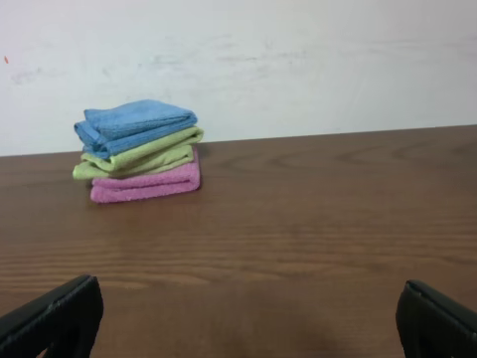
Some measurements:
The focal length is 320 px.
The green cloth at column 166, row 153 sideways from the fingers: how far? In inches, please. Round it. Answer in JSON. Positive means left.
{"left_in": 5}
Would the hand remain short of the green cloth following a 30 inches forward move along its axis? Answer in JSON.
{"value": false}
